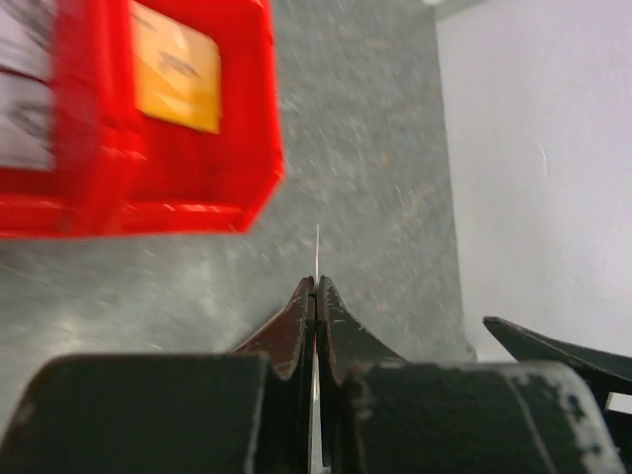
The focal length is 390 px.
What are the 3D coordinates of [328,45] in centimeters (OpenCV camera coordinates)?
(0.8, -24.3, 48.6)

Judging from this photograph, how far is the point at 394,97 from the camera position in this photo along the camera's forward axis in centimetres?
61.5

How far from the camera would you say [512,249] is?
0.749 metres

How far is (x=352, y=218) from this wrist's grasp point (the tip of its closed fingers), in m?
0.353

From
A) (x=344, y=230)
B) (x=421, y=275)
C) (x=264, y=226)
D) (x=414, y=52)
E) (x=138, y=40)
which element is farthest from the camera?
(x=414, y=52)

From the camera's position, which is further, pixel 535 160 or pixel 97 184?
pixel 535 160

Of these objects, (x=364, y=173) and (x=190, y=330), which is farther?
(x=364, y=173)

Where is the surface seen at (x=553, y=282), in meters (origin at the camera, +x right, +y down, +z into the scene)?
(0.429, 0.083, 0.710)

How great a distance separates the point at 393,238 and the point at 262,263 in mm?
263

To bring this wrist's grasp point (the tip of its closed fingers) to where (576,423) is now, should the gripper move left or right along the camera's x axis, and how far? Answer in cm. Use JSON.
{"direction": "right", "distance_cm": 2.3}

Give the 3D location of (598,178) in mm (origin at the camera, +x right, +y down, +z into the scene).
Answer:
(480, -104, 663)

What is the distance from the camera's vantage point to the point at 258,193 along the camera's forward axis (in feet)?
0.985

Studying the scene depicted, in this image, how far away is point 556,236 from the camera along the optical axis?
0.705m

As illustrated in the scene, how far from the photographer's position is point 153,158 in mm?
293

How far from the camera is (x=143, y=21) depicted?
267 millimetres

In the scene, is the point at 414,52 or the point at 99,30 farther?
the point at 414,52

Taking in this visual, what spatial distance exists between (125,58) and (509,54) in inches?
29.87

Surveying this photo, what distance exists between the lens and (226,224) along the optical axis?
0.301m

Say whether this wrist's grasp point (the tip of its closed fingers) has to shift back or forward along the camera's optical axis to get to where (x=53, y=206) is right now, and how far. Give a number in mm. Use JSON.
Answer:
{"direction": "forward", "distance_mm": 54}

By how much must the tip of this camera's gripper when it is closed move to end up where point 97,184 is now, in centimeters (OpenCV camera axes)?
(-11.9, -4.9, 5.8)

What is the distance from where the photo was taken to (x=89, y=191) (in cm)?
21.0

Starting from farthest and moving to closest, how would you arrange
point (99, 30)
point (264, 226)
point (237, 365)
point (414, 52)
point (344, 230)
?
point (414, 52), point (344, 230), point (264, 226), point (99, 30), point (237, 365)

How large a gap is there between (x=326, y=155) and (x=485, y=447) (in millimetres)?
450

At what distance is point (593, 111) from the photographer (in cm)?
66.5

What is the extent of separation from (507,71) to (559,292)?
1.422 ft

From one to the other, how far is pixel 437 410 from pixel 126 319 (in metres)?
0.285

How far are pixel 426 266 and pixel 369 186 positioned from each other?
0.202 meters
